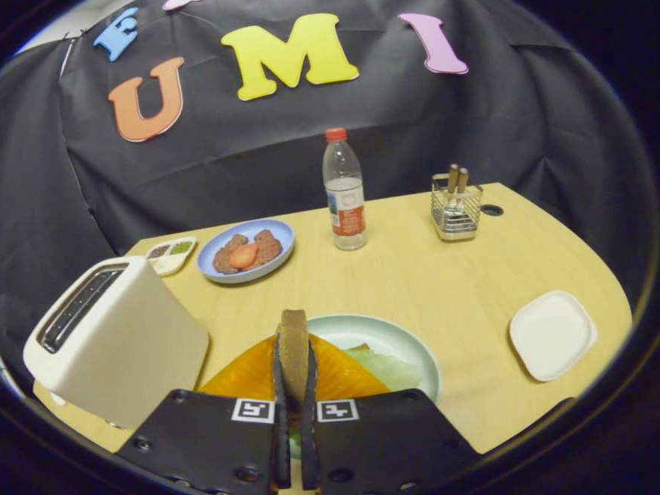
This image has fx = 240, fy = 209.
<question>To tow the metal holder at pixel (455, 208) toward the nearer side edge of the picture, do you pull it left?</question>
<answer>No</answer>
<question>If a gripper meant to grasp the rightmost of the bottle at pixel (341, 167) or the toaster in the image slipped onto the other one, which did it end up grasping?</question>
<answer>The toaster</answer>
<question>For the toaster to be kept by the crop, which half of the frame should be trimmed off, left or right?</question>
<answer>Right</answer>
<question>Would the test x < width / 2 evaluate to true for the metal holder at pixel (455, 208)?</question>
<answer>No</answer>
